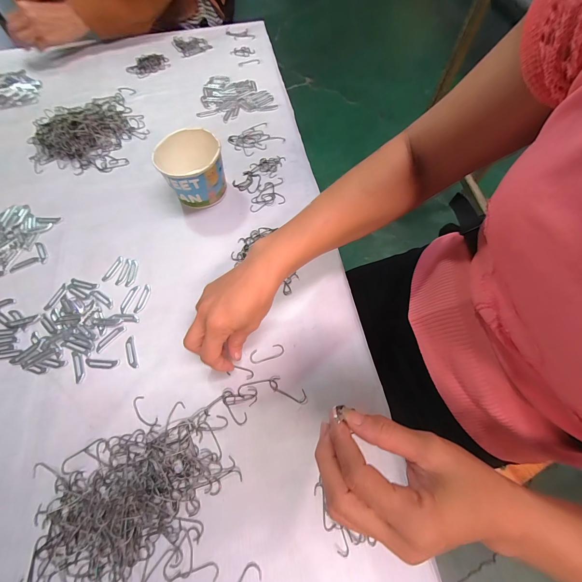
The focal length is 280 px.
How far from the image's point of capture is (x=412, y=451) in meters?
0.17

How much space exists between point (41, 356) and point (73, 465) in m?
0.14

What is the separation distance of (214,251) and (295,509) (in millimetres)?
323

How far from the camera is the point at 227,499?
0.909 feet

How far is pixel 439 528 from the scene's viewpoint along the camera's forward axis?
0.15 metres

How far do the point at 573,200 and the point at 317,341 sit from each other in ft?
0.83

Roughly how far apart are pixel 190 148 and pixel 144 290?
0.22 metres

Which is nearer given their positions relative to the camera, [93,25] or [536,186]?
[536,186]

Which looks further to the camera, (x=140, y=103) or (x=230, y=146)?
(x=140, y=103)

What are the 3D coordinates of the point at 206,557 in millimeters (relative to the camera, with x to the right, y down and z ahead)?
(-79, 249, 259)

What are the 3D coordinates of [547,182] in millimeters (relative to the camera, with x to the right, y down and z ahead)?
(158, -66, 170)

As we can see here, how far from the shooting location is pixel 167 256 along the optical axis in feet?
1.31

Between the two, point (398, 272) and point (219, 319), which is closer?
point (219, 319)

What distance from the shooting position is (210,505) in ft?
0.91

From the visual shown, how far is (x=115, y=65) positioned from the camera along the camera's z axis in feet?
2.01

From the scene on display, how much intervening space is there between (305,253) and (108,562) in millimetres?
345

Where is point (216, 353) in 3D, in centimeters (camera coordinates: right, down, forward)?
(-7.5, 6.3, 27.9)

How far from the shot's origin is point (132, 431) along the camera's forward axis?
0.30 metres

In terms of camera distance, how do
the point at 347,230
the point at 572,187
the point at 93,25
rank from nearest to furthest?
the point at 572,187 < the point at 347,230 < the point at 93,25

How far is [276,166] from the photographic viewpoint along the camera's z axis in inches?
18.30

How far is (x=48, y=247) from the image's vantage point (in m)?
0.41

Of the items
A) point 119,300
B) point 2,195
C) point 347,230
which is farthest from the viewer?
point 2,195

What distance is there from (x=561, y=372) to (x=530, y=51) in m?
0.21
